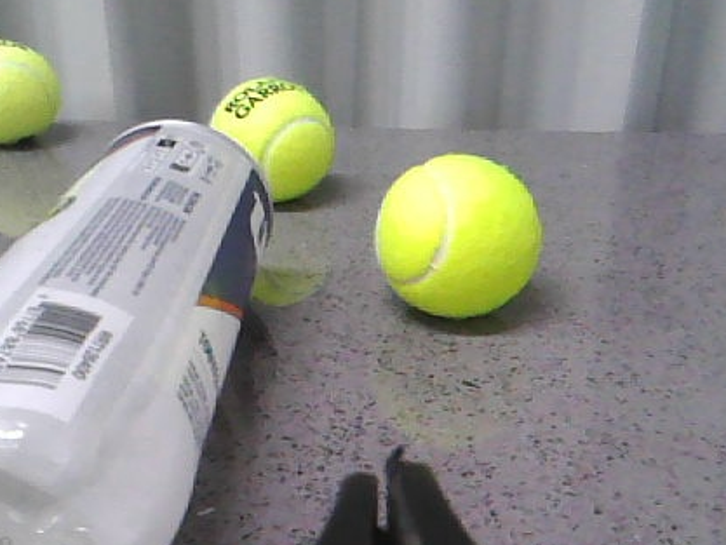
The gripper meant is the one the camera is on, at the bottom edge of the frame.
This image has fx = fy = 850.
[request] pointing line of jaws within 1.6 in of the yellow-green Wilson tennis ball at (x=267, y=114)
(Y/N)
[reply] N
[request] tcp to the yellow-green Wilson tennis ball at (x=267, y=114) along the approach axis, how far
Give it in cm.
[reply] Roughly 32.4 cm ahead of the tips.
